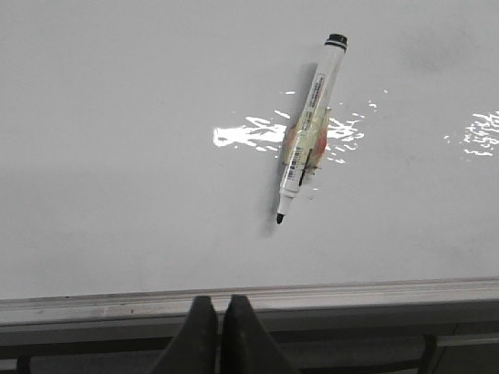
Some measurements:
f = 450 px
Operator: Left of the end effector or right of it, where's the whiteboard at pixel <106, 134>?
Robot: left
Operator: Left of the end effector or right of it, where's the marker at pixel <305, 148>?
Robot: right
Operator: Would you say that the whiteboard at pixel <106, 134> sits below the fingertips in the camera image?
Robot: no
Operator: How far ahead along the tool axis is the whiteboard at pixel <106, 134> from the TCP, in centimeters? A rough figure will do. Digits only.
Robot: 23
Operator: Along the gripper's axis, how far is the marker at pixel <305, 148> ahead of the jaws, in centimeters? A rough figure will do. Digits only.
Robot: 21
